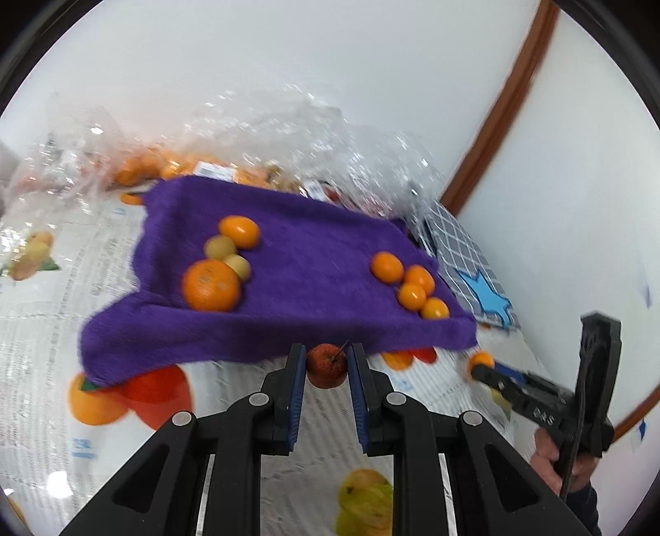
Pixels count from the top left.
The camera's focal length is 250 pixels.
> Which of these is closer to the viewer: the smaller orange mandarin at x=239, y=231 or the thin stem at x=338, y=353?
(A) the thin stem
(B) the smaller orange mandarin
A
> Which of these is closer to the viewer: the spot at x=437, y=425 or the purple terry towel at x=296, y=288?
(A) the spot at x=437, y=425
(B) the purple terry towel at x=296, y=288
A
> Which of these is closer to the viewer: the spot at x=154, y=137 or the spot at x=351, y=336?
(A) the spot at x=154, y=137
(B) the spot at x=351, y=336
B
